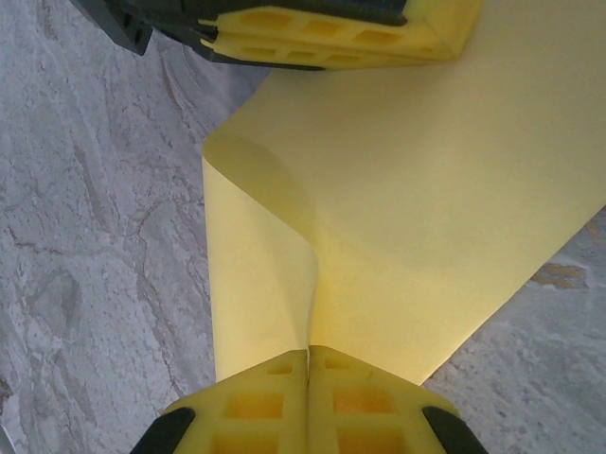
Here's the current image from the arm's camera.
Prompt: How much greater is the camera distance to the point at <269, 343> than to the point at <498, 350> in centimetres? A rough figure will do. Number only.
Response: 2

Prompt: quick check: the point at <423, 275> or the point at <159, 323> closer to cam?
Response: point at <423, 275>

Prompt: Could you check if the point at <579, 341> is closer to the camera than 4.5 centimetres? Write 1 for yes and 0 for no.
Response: 0

